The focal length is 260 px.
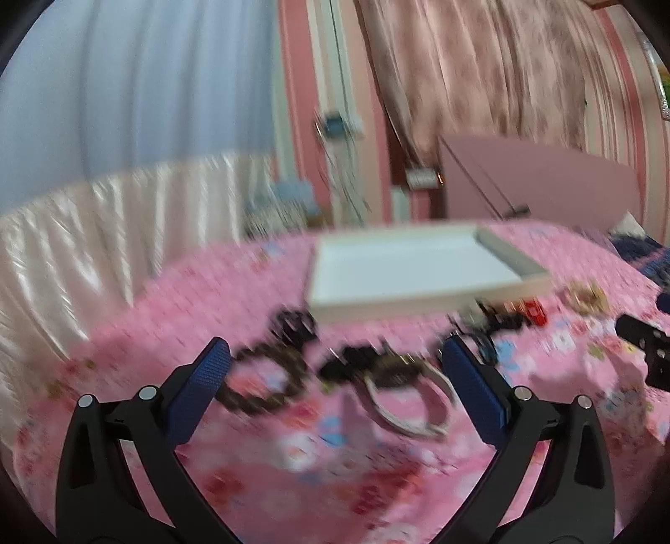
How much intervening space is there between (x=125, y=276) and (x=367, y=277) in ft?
1.47

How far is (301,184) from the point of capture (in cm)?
116.8

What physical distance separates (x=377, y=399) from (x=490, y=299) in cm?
19.1

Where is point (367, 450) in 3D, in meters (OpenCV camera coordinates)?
(0.022, 0.125, 0.145)

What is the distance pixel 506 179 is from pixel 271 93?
47.34 inches

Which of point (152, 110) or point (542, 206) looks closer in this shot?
point (152, 110)

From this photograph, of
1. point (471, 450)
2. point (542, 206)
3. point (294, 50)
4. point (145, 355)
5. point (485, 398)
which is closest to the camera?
point (485, 398)

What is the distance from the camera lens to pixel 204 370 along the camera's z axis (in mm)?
81

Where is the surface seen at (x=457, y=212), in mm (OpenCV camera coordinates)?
(556, -249, 1056)

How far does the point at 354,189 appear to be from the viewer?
46.94 inches

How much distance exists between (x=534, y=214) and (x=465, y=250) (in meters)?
1.01

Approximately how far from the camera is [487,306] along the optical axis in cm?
25.4

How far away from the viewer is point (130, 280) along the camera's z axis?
1.277 feet

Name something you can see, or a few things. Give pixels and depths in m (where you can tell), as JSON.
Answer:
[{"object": "watch", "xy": [401, 389], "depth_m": 0.194}, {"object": "bead bracelet", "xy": [263, 383]}]

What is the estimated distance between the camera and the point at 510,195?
101.3cm

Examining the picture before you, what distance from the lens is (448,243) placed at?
47.1 centimetres

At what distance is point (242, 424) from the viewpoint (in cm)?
17.3
